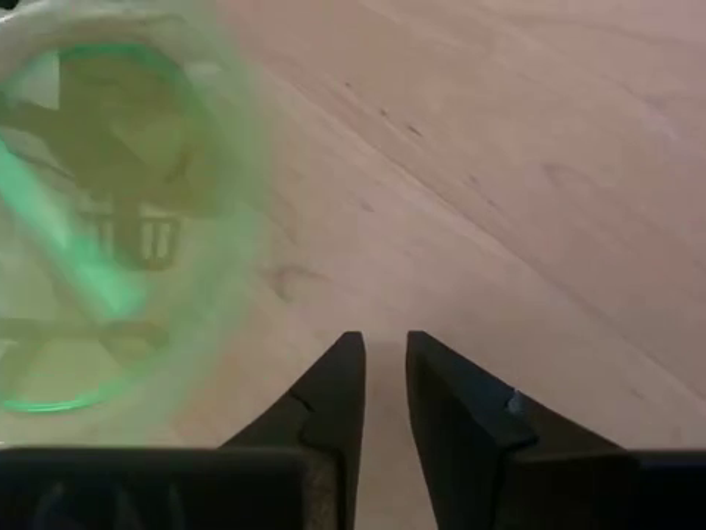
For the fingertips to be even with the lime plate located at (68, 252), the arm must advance 0.048 meters.
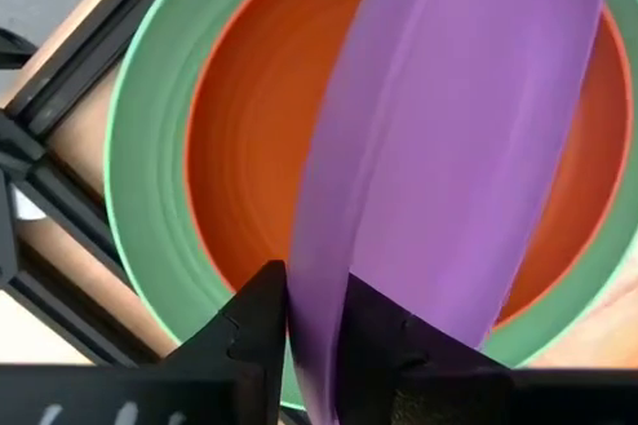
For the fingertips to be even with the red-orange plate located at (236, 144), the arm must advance 0.109 meters.
